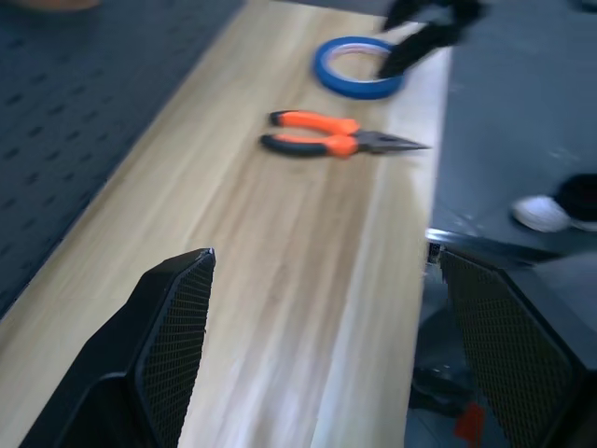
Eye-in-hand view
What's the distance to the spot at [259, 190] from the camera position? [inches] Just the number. 13.0
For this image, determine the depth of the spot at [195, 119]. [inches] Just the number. 15.2
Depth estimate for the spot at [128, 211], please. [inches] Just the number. 12.5
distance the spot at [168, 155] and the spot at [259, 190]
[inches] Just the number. 4.0
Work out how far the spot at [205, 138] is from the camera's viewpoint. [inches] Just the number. 14.5
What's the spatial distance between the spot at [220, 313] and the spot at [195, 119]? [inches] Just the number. 8.6
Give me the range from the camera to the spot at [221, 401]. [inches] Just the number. 9.2
